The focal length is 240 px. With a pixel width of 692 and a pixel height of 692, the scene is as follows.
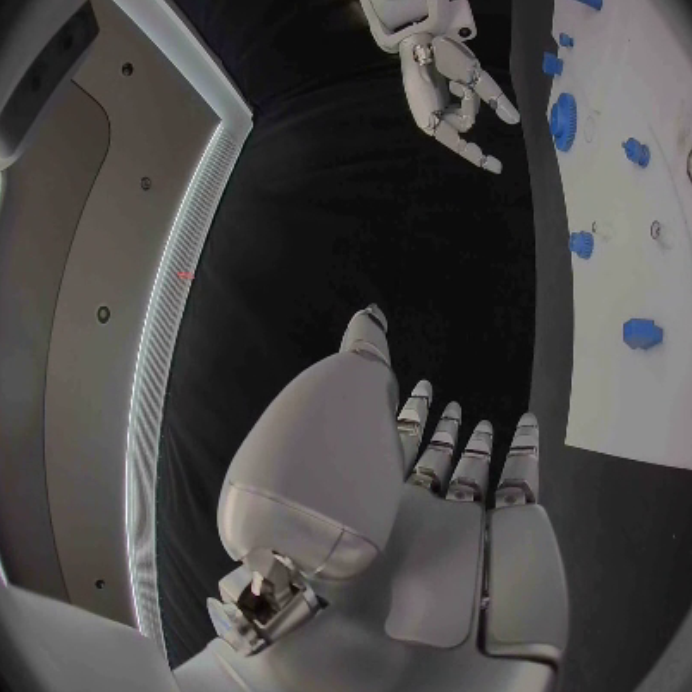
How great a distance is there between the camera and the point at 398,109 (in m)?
0.814

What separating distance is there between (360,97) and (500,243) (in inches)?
38.44

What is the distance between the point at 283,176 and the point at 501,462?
4.218ft

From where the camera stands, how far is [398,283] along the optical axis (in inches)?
25.71

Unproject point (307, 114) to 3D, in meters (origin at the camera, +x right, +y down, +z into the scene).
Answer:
(-0.249, -1.100, 1.119)

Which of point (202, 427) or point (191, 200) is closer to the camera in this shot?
point (202, 427)

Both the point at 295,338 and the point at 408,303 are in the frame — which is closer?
the point at 408,303

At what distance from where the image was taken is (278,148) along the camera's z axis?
45.30 inches

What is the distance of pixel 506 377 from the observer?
0.474 meters

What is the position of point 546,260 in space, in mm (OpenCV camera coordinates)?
(270, -92, 234)

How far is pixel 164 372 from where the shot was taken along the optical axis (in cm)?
114.9

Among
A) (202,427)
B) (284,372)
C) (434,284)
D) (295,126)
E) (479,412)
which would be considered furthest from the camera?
(295,126)

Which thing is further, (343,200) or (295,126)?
(295,126)

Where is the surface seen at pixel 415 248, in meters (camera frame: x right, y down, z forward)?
(0.206, -0.233, 0.652)

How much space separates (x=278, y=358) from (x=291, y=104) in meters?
1.446

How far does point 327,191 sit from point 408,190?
0.340 m

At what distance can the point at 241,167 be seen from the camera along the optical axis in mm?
1306

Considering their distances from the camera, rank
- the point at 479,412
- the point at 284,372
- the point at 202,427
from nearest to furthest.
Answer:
the point at 479,412, the point at 284,372, the point at 202,427

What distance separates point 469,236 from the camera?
58.4 centimetres

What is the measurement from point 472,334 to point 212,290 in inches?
46.67

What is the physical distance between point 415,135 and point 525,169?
1.409 ft

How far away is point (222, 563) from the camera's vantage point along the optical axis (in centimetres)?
73.2

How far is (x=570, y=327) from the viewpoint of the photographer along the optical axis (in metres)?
0.183
